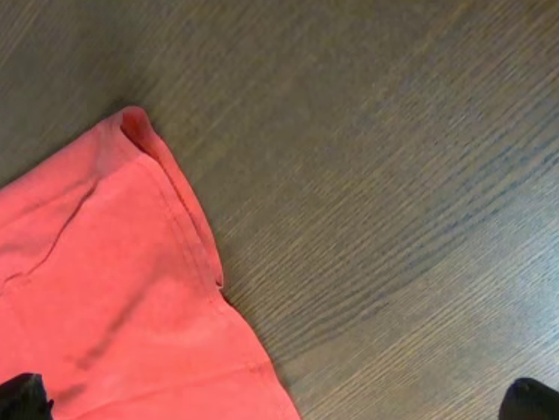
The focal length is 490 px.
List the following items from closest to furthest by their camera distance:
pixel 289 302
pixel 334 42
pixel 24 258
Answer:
pixel 334 42
pixel 289 302
pixel 24 258

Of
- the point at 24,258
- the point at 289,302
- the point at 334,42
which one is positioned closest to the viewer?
the point at 334,42

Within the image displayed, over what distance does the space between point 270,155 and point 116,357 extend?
0.567ft

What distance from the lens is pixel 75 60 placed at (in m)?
0.296

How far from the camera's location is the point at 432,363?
0.943 ft

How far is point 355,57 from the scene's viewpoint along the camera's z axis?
267 mm

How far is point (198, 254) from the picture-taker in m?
0.301

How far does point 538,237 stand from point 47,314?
0.312 metres

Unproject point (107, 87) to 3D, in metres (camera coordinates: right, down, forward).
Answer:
(-0.105, -0.074, 0.295)

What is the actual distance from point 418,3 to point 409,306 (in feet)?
0.547

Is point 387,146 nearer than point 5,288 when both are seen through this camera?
Yes

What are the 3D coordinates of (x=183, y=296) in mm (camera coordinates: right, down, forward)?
(-61, 55, 307)

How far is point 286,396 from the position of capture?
0.307 meters

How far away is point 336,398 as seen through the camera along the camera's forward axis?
30.2cm

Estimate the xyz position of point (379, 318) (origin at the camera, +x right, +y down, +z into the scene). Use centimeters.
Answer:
(6.0, 6.5, 28.9)

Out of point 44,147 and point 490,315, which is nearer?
point 490,315

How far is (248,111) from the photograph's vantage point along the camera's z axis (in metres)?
0.283

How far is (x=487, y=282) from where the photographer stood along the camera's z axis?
0.274 m

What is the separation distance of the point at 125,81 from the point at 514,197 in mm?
233

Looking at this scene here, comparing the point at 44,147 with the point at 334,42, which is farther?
the point at 44,147

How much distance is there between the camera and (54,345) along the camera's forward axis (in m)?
0.331

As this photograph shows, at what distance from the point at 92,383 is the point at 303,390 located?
147mm

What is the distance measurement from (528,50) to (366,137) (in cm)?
9.2
